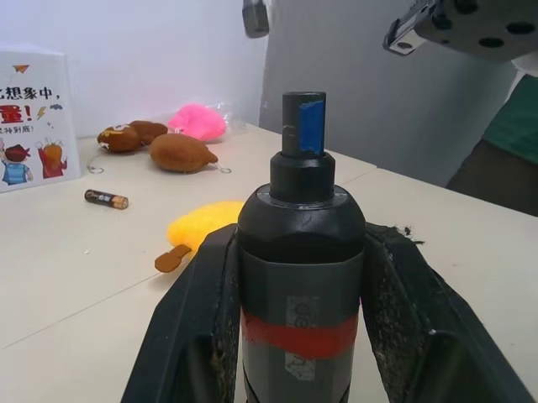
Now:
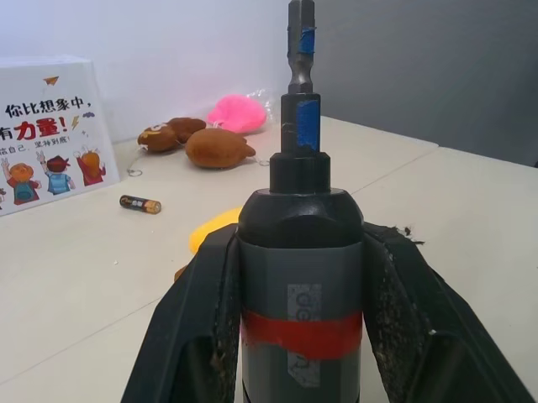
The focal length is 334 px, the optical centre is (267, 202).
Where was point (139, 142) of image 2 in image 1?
[100, 140]
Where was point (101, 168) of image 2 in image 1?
[62, 161]
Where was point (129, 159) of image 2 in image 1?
[88, 157]
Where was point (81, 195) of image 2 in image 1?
[40, 187]
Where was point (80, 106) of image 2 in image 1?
[48, 97]
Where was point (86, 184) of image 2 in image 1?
[45, 176]
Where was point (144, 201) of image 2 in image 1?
[111, 196]
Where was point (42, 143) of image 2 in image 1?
[3, 130]
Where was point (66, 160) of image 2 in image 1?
[27, 150]
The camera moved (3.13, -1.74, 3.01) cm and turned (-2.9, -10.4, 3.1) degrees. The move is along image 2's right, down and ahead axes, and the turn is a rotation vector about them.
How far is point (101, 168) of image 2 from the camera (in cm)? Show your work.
Same point in image 1: (62, 161)
Lens distortion: small
With the camera's turn undone = (62, 161) rotated by (2.9, 10.4, -3.1) degrees = (135, 157)
Shift in x = 135 - 101 = 34 px
Pixels from centre = 135 - 267 = -132 px
Depth = (focal length × move right - pixels from centre × move ahead) / shift = (334 × 3.13 - (-132) × 3.01) / 34 = (1045.42 - (-397.32)) / 34 = 1442.74 / 34 = 42.4 cm
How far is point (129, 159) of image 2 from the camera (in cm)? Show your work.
Same point in image 1: (88, 157)
Lens distortion: small
With the camera's turn undone = (88, 157) rotated by (2.9, 10.4, -3.1) degrees = (156, 151)
Shift in x = 156 - 129 = 27 px
Pixels from centre = 156 - 267 = -111 px
Depth = (focal length × move right - pixels from centre × move ahead) / shift = (334 × 3.13 - (-111) × 3.01) / 27 = (1045.42 - (-334.11)) / 27 = 1379.53 / 27 = 51.1 cm
